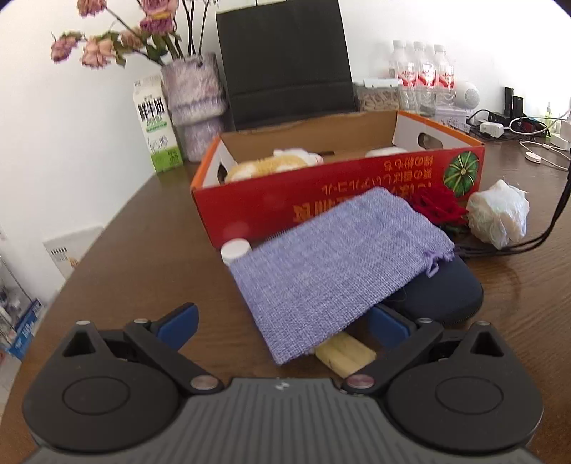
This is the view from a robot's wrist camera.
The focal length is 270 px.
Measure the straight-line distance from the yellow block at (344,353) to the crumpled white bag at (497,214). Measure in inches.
6.6in
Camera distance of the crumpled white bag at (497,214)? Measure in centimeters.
16.7cm
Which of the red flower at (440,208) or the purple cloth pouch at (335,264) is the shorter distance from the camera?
the purple cloth pouch
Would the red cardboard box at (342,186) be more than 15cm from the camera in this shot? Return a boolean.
true
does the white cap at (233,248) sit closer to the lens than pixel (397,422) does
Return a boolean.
false
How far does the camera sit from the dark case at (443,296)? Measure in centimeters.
14.1cm
